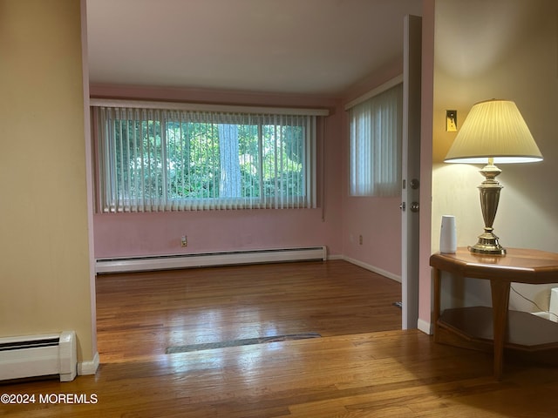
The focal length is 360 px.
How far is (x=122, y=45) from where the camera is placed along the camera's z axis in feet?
10.1

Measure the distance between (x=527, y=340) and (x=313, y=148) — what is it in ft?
11.4

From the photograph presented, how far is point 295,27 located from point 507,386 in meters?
2.66

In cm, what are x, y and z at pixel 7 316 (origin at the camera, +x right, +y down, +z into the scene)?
(-127, 50, 167)

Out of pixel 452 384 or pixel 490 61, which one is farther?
pixel 490 61

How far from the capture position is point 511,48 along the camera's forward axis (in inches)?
83.8

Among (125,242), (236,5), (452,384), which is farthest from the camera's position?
(125,242)

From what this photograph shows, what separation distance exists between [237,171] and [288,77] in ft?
4.28

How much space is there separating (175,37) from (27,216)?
75.9 inches

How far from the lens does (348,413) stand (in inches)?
55.9

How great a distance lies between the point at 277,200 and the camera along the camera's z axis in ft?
15.5

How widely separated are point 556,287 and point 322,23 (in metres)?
2.42

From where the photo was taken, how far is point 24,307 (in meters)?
1.68

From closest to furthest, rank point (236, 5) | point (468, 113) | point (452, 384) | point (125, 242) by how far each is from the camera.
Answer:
point (452, 384) < point (468, 113) < point (236, 5) < point (125, 242)

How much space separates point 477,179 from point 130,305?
283 cm

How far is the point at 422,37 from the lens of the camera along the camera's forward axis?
216 cm

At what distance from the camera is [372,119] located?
13.4ft

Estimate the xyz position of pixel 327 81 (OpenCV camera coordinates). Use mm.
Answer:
(565, -1491, 4152)

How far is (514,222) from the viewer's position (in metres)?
2.21

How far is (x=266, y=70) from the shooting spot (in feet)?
12.3

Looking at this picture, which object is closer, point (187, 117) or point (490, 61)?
point (490, 61)

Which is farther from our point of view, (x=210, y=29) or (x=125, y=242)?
(x=125, y=242)

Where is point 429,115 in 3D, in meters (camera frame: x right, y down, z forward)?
(0.89, -0.55, 2.10)
